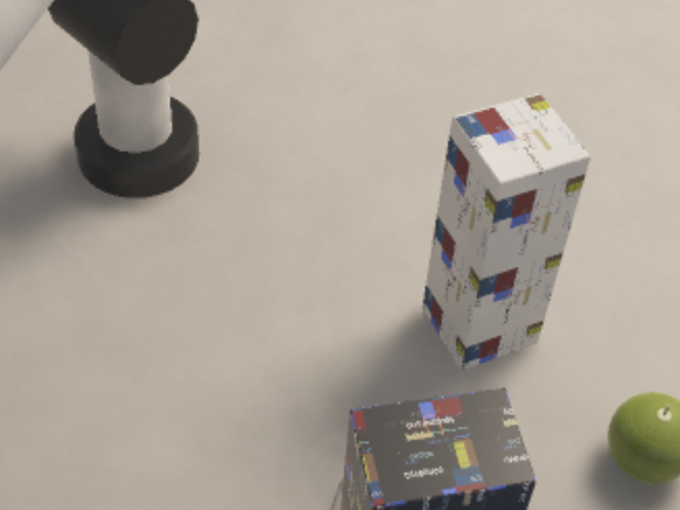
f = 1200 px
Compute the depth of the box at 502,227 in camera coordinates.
77.0 cm
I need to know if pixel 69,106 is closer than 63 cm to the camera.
no
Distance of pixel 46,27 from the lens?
111.6 cm
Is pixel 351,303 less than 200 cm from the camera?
yes
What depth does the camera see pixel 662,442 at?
78.9 cm
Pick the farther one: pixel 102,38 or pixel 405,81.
pixel 405,81
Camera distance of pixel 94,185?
98.4 cm
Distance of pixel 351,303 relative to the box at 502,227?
18.9 cm
